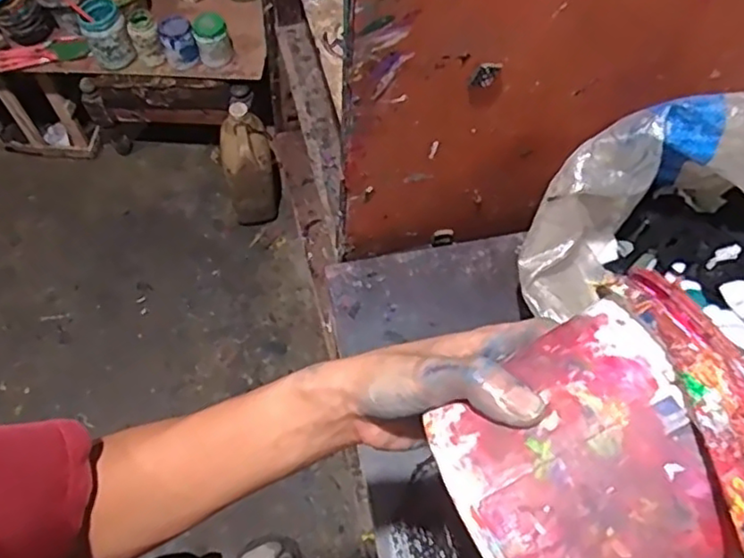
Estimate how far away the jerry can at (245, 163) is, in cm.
173.2
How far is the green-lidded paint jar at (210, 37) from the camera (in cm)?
159.6
